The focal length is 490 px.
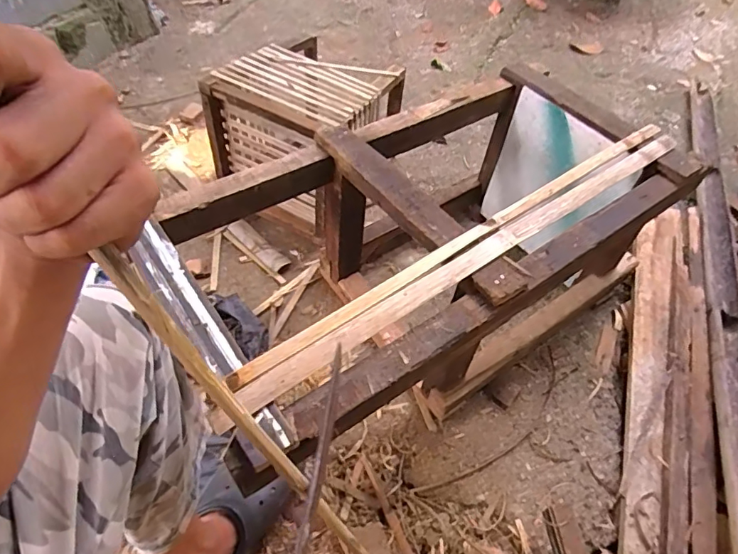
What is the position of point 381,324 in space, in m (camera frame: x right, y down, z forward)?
(0.014, 0.055, 0.574)

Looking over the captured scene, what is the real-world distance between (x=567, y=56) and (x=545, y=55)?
0.089 m

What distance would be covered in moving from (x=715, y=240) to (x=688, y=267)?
0.139 m

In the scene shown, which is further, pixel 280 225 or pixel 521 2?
pixel 521 2

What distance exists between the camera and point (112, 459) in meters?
0.407

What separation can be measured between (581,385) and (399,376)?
1.785 ft

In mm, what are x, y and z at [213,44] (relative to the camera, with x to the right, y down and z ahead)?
(-553, -827, 1748)

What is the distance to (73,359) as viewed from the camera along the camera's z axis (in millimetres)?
384

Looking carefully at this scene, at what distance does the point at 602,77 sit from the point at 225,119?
53.16 inches

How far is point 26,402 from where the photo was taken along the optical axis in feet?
0.940

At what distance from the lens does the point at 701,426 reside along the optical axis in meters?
0.831

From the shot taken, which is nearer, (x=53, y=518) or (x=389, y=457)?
(x=53, y=518)

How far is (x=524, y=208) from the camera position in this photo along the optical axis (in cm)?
70.7

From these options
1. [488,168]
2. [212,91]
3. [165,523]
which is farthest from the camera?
[488,168]

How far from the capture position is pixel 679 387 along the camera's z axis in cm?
88.3

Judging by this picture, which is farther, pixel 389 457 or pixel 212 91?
pixel 212 91

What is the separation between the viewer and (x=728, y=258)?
108.8 cm

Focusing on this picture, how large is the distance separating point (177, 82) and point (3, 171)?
62.07 inches

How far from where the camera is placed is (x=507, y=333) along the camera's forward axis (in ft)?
3.001

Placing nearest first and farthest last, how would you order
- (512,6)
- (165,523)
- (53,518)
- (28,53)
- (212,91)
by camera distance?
1. (28,53)
2. (53,518)
3. (165,523)
4. (212,91)
5. (512,6)

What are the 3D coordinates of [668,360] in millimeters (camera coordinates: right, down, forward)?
(560, 155, 920)

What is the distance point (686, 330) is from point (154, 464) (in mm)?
948

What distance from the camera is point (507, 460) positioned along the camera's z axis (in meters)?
0.853
